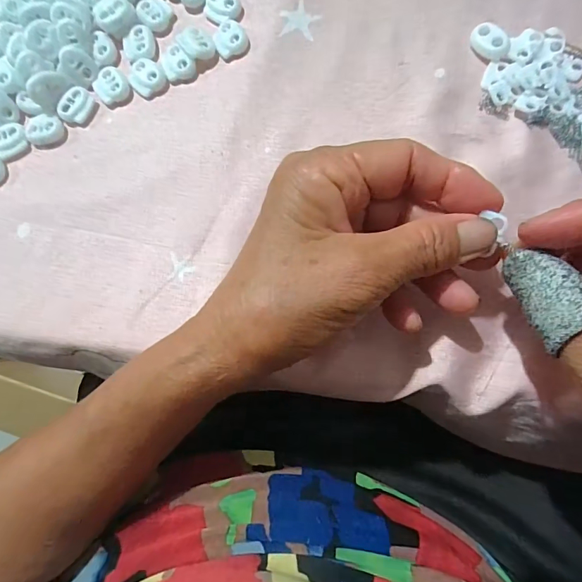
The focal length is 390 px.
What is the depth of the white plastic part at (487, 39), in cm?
21.4
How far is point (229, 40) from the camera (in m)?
0.228
